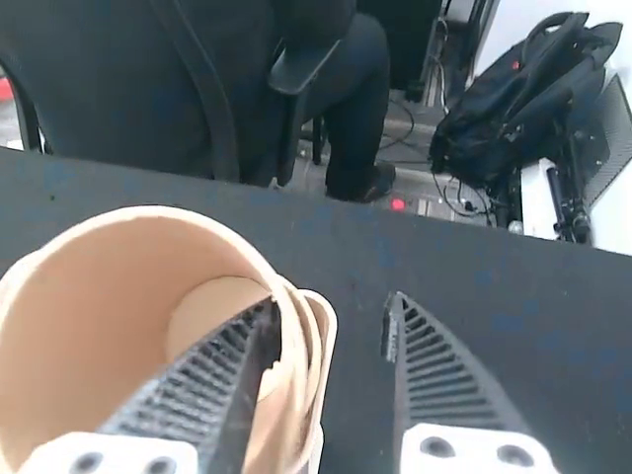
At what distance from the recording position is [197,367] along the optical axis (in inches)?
3.77

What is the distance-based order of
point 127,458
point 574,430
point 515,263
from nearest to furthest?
point 127,458, point 574,430, point 515,263

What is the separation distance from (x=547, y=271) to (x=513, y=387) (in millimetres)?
106

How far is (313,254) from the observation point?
38.1cm

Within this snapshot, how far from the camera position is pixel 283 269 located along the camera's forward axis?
0.37 m

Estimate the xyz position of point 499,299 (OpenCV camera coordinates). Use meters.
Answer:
(0.149, 0.054, 0.356)

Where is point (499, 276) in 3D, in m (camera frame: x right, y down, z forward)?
(0.154, 0.037, 0.367)

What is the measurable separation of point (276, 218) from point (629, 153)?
55.5 centimetres

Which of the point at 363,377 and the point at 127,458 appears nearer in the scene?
the point at 127,458

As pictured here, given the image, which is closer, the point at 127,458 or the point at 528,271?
the point at 127,458

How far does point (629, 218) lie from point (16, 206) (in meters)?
0.74

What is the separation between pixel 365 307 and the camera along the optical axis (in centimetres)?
35.5

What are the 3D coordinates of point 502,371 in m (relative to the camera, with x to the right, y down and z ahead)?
(0.139, 0.102, 0.326)

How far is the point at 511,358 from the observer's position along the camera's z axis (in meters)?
0.33

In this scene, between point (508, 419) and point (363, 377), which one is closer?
point (508, 419)

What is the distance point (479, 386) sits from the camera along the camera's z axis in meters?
0.09

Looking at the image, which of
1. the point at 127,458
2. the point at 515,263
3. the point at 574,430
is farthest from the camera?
the point at 515,263

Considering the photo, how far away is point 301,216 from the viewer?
0.40 meters

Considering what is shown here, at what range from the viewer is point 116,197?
41.7 centimetres

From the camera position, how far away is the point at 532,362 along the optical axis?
12.99 inches

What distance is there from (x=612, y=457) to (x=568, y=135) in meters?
0.60

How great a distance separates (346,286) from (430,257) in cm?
7.7

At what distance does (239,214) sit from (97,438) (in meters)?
0.34
